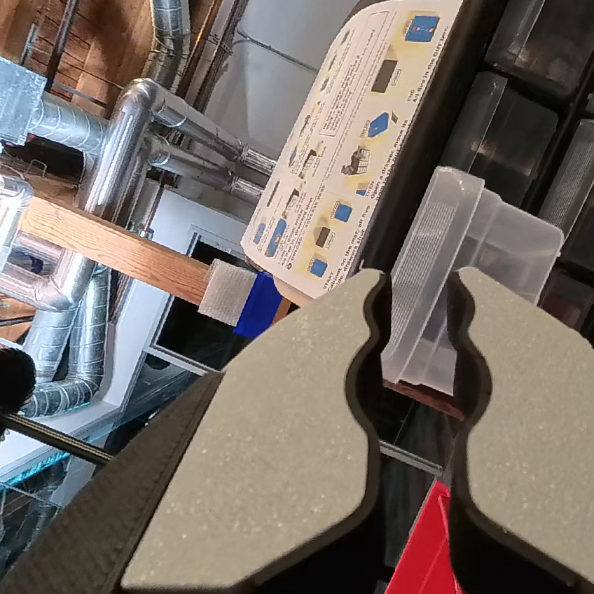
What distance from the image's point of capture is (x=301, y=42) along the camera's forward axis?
4724 millimetres

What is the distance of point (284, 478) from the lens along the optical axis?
0.076 metres

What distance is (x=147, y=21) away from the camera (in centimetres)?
430.2

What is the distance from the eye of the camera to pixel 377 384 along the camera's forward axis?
0.338 ft

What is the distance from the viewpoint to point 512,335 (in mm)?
96

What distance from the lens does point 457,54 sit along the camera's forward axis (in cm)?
21.5

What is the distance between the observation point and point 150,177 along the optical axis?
450.6cm

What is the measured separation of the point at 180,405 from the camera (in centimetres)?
9.2

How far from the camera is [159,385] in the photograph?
5.278 m
